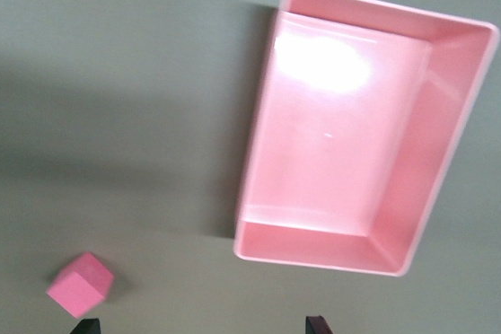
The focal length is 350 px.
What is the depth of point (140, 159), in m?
0.502
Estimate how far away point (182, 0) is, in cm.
43.4
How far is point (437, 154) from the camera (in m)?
0.441
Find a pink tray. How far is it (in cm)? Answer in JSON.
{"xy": [371, 82], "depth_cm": 48.3}
